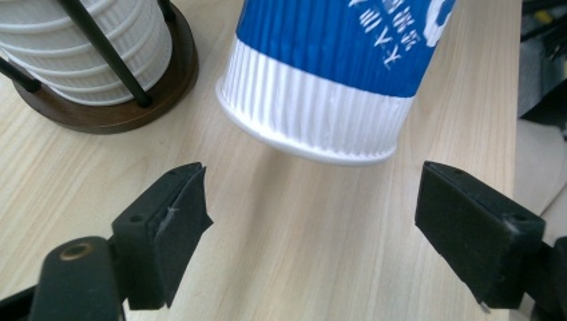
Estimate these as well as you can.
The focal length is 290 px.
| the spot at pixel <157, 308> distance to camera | 2.8 in |
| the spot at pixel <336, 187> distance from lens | 7.3 in |
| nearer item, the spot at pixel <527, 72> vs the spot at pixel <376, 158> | the spot at pixel <376, 158> |
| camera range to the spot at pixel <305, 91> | 3.0 in |
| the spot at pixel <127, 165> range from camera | 6.8 in |
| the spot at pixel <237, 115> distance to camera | 3.4 in |
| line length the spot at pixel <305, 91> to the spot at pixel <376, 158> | 1.3 in |
